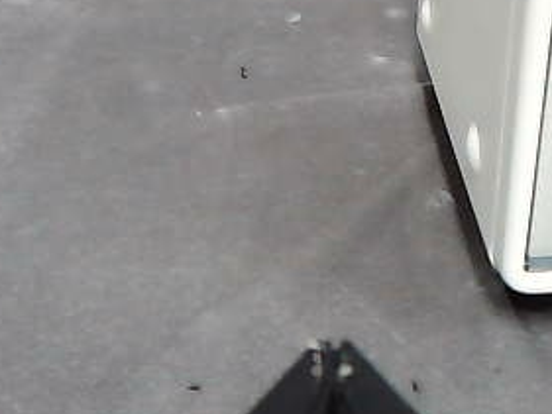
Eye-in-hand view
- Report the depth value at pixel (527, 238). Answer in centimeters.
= 27.4
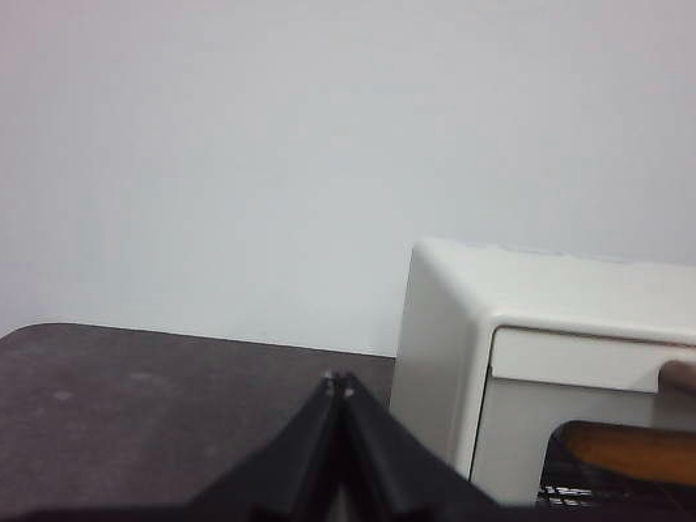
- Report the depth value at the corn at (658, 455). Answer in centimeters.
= 32.3
